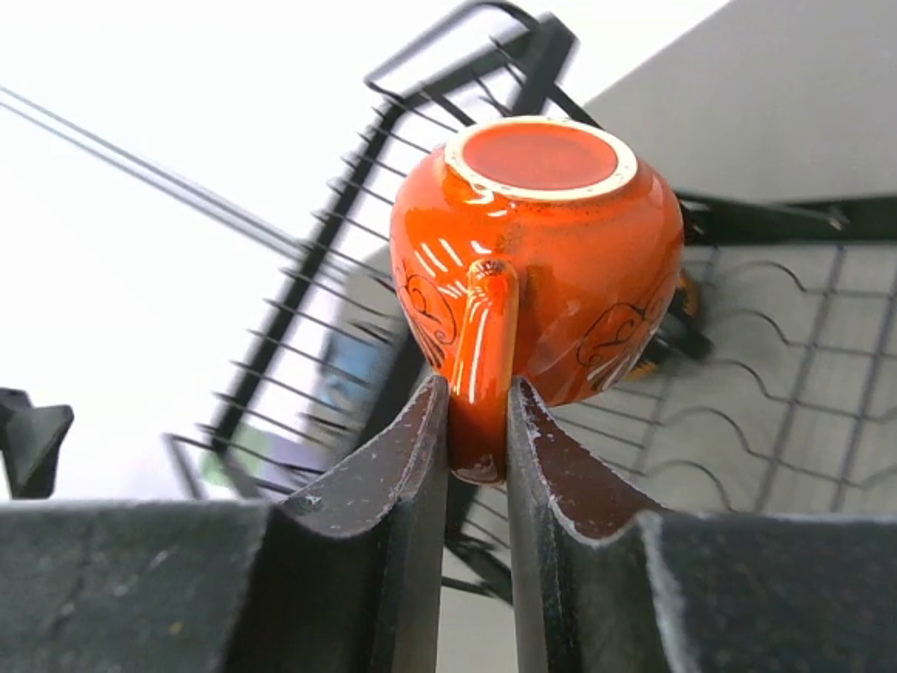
Prompt: How wide do my fingers need to spread to hold the mug located at (536, 233)? Use inches.
Response: Best guess: 2.9 inches.

Prompt: Which is nearer to us in this shot, the mug located at (536, 233) or the dish rack located at (839, 399)?
Response: Closer: the mug

